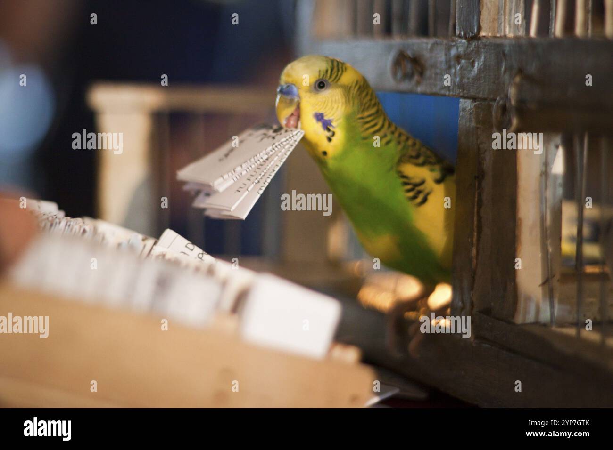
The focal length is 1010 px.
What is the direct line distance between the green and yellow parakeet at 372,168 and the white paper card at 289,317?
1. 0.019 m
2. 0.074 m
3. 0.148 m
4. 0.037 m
2. 0.074 m
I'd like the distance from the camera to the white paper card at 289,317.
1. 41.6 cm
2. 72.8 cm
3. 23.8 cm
1. 41.6 cm
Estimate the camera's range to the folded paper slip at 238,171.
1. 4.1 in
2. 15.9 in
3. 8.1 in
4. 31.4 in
2. 15.9 in
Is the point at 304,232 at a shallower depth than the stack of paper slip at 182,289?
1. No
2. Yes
1. No
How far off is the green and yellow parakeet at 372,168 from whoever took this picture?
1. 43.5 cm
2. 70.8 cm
1. 43.5 cm
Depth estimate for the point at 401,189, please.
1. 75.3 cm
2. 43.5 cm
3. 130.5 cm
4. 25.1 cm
2. 43.5 cm
